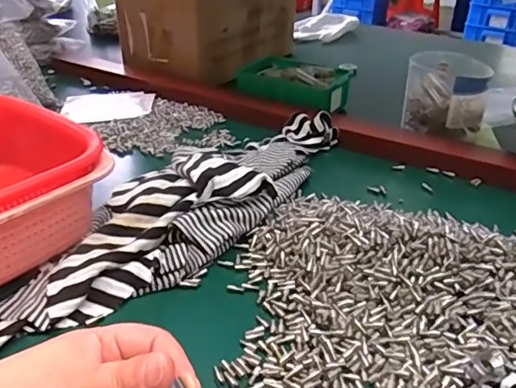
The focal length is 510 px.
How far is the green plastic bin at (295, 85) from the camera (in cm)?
73.6
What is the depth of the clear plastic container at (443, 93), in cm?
65.7
